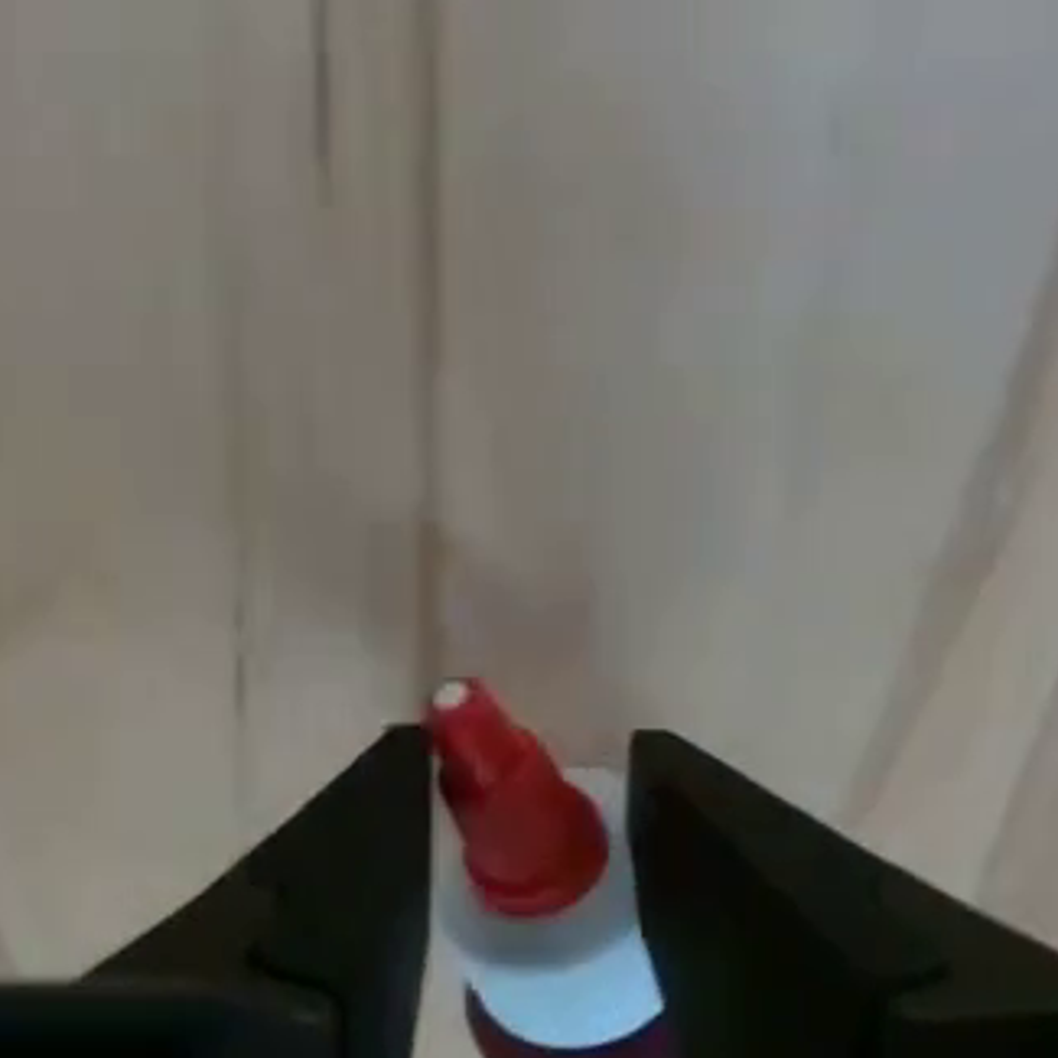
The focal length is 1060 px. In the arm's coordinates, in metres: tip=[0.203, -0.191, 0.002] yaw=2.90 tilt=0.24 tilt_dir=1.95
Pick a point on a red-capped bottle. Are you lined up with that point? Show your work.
Red-capped bottle: at (532, 896)
Where the gripper would land: (538, 772)
Gap right in the picture: about -0.003 m
Gap up in the picture: about -0.007 m
Picture right, in the arm's axes = (cos(yaw), sin(yaw)) = (cos(2.90), sin(2.90)) = (-0.971, 0.239)
Picture up, in the arm's axes = (-sin(yaw), cos(yaw)) = (-0.239, -0.971)
Move = gap right * picture right + gap up * picture up = -0.003 * (-0.971, 0.239) + (-0.007) * (-0.239, -0.971) = (0.005, 0.006) m
Goal = tip + move = (0.203, -0.191) + (0.005, 0.006) = (0.208, -0.185) m
Length of the move = sqrt(0.005^2 + 0.006^2) = 0.008 m
Lined up (within 0.02 m)? 0.008 < 0.02, so yes
